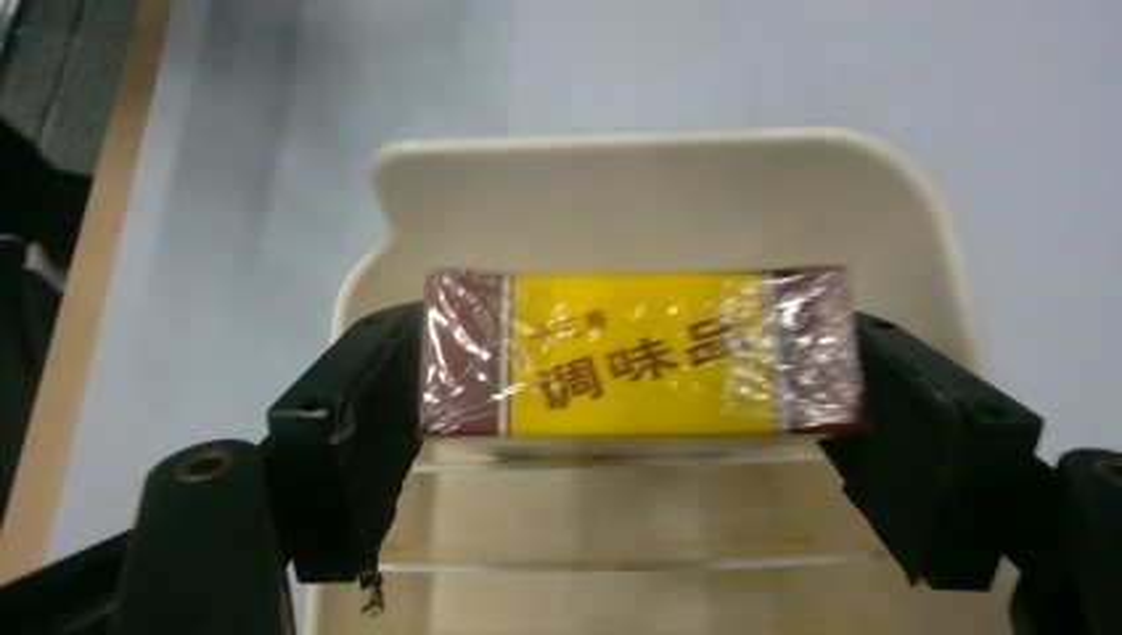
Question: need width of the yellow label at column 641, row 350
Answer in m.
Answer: 0.021 m

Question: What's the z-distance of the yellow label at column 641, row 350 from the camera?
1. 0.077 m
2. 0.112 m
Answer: 1

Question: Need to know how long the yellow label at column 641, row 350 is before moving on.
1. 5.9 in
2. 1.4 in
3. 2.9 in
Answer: 2

